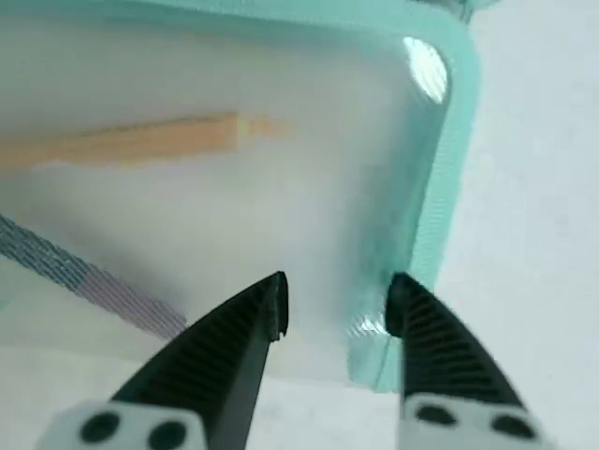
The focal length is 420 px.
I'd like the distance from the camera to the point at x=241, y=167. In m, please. About 0.162 m.
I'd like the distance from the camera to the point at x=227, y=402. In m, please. About 0.088 m.
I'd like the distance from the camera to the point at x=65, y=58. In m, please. About 0.146 m.
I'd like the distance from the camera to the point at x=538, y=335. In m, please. About 0.193 m.
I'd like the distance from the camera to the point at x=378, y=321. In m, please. About 0.177 m.
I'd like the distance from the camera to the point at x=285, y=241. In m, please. About 0.175 m.
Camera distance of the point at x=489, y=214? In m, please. About 0.170 m.
